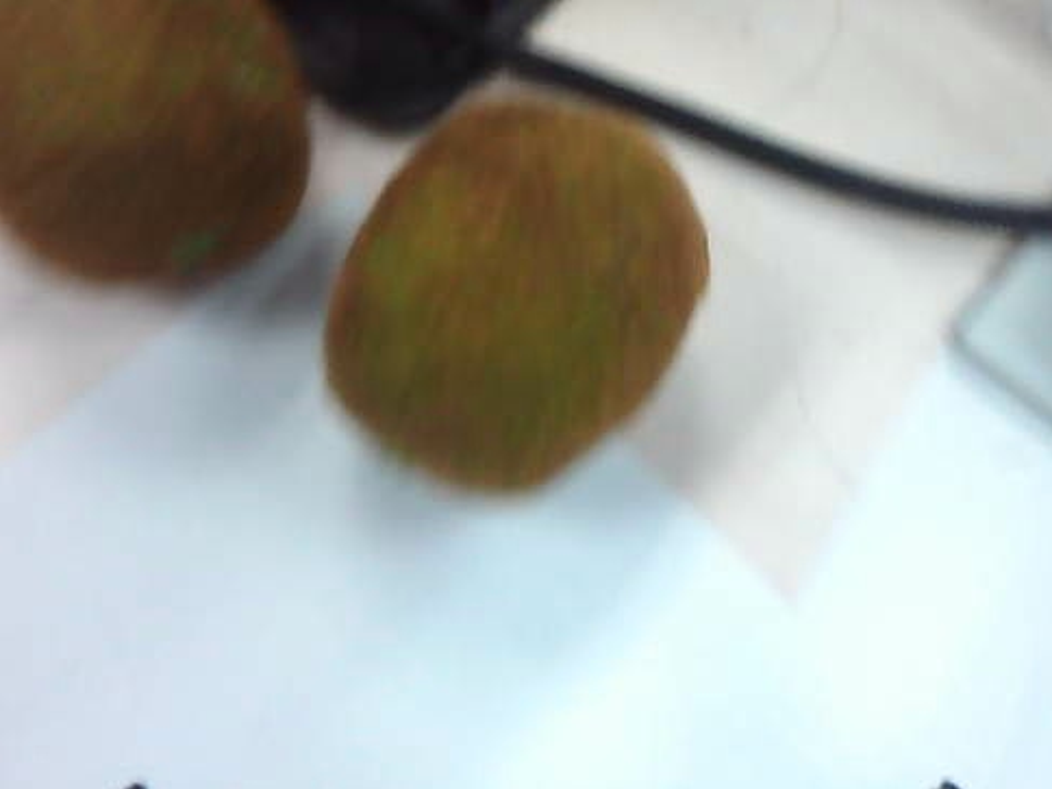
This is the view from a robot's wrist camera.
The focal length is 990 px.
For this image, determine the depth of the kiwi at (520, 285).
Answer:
14.6 cm
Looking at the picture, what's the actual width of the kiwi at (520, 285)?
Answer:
5.2 cm
